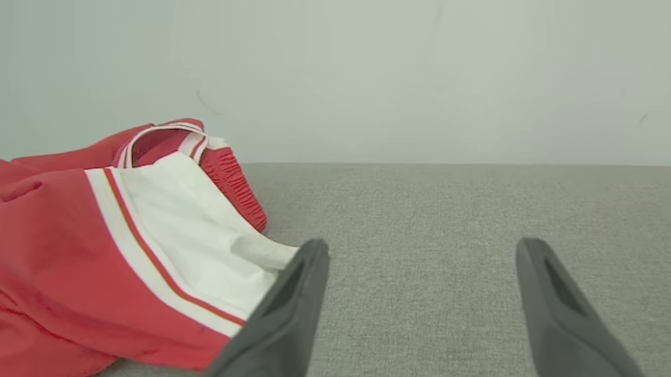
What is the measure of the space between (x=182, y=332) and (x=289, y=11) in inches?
18.71

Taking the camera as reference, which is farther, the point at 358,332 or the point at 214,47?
the point at 214,47

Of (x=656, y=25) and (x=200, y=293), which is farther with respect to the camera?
(x=656, y=25)

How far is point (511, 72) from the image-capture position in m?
0.590

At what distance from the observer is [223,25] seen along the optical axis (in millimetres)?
652

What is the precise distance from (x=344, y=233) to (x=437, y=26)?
1.140 feet

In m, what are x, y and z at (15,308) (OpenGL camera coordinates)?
(-0.174, -0.066, -0.276)

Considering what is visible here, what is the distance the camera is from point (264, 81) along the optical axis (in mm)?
671

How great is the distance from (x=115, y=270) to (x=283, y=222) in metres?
0.142

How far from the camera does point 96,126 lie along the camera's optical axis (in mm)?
758

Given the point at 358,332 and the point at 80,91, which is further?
the point at 80,91

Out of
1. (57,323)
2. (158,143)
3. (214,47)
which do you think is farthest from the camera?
(214,47)

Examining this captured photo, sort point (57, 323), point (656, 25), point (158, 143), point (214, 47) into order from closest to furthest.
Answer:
point (57, 323) → point (158, 143) → point (656, 25) → point (214, 47)

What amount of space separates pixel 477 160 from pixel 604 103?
0.181 metres

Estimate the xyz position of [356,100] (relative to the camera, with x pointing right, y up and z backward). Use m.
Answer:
(0.030, 0.117, -0.652)

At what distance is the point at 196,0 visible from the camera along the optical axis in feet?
2.125

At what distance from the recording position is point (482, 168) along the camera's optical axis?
0.456 m

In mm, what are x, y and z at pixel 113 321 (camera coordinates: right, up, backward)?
(-114, -70, -256)

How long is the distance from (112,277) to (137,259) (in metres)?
0.019

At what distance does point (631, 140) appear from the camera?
1.923 ft

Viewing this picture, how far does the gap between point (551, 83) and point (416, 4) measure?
196 millimetres

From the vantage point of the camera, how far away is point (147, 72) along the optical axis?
0.705 metres

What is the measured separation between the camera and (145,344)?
257 mm
